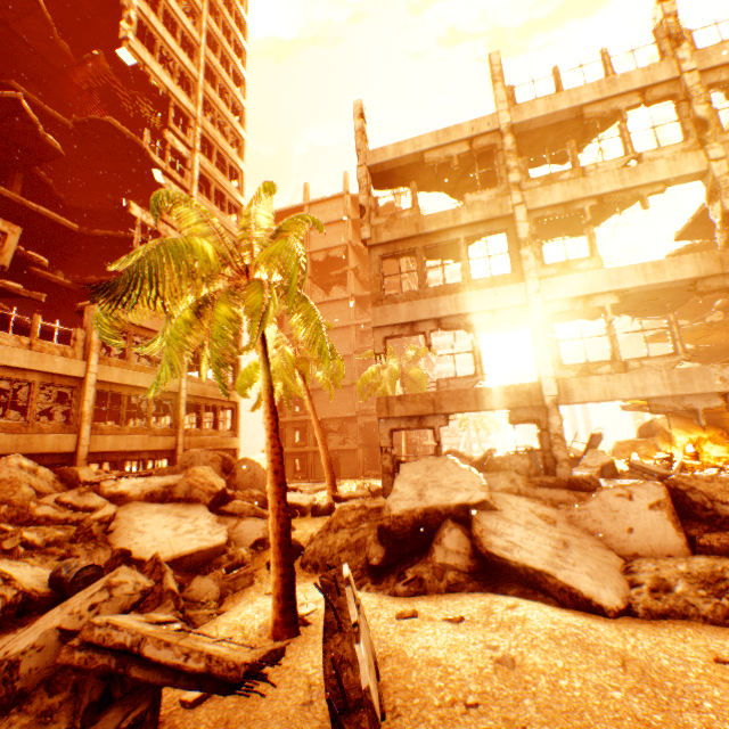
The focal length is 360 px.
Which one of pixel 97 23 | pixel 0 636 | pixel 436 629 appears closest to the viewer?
pixel 436 629

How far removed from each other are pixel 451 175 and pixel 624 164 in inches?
226

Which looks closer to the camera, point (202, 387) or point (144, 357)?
point (202, 387)

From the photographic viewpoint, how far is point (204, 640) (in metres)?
4.07

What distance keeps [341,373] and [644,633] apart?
16251mm

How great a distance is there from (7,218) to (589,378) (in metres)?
27.8

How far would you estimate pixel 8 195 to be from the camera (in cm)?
1775

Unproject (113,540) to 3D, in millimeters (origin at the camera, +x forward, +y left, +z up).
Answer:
(9391, 6471, -4534)

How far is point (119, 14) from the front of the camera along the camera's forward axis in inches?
816

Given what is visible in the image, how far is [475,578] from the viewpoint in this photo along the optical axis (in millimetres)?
6387

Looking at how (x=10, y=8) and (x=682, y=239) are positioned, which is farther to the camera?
(x=10, y=8)

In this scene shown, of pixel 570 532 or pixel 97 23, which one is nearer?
pixel 570 532

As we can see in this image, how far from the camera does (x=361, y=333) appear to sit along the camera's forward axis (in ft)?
132

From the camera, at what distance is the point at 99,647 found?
3.94 m

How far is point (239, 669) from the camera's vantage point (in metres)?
3.60

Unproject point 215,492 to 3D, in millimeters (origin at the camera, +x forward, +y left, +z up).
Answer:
(12250, 4996, -4307)

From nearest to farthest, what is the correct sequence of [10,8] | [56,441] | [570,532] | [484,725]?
[484,725], [570,532], [56,441], [10,8]

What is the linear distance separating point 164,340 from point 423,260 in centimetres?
825

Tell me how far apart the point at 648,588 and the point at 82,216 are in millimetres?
32071

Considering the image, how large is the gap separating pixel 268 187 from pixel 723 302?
16.3m

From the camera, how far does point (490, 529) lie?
681 centimetres

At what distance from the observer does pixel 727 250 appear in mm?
9453

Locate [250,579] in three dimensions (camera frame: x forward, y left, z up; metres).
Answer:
(8.93, 2.80, -5.26)
